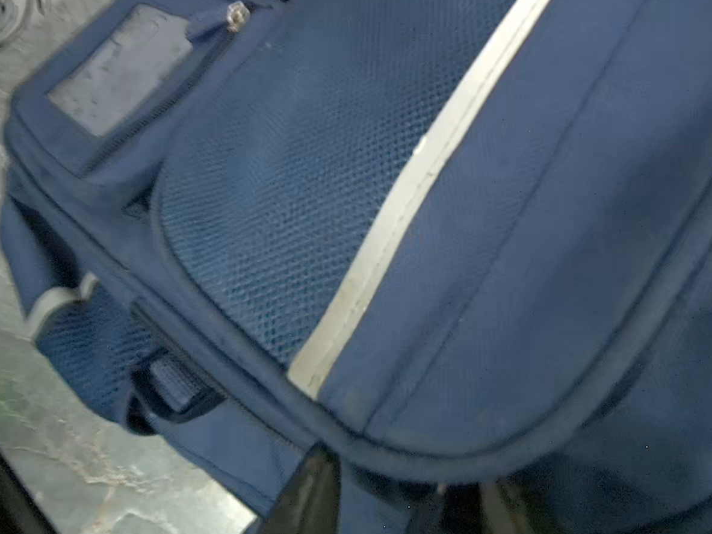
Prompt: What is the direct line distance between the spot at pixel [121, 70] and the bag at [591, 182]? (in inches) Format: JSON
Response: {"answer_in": 8.5}

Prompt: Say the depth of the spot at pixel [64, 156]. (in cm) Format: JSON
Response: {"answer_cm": 18.5}

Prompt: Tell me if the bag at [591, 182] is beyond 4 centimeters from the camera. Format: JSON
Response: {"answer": true}

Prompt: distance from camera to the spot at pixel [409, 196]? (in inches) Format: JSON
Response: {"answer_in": 3.7}

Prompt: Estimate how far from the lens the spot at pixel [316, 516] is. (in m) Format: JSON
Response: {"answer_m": 0.077}

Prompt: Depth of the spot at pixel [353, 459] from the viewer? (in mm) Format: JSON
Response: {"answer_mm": 86}

